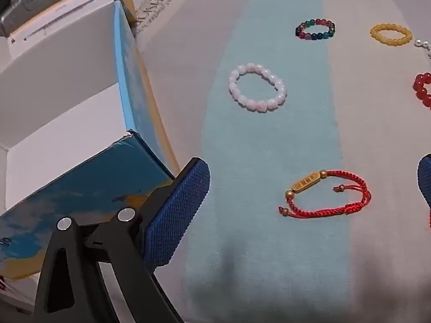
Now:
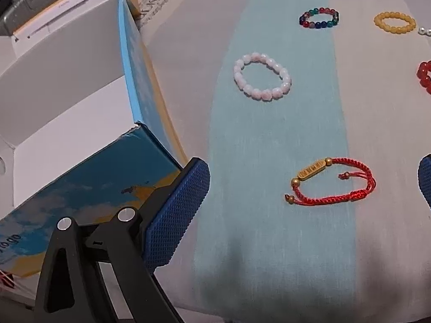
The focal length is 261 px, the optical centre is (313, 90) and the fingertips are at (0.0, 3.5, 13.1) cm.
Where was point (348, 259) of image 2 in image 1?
[342, 271]
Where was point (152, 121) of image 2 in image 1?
[144, 129]
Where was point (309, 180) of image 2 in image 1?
[304, 192]
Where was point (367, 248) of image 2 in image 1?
[361, 258]
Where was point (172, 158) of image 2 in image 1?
[164, 167]
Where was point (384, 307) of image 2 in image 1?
[378, 319]
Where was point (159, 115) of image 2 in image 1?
[152, 124]
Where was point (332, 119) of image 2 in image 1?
[326, 129]
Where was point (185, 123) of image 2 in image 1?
[179, 132]
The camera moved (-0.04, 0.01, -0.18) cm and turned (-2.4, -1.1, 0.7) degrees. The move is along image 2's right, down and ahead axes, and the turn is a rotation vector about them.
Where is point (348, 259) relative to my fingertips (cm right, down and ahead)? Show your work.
In image 1: (342, 271)
Lens distortion: too large to triangulate
Estimated depth ≈ 18.4 cm
Right of the camera ≈ 3.0 cm
Down from the camera ≈ 14.2 cm
From the fingertips = (right, down, depth) - fingertips = (3.0, 14.2, 18.4) - (0.0, 3.5, 13.1) = (3.0, 10.7, 5.3) cm
Between the fingers? no
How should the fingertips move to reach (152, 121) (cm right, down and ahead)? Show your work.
In image 1: (144, 129)
Lens distortion: too large to triangulate
Estimated depth ≈ 16.1 cm
Right of the camera ≈ -11.6 cm
Down from the camera ≈ 2.2 cm
From the fingertips = (right, down, depth) - fingertips = (-11.6, 2.2, 16.1) - (0.0, 3.5, 13.1) = (-11.6, -1.3, 3.0) cm
Between the fingers? no
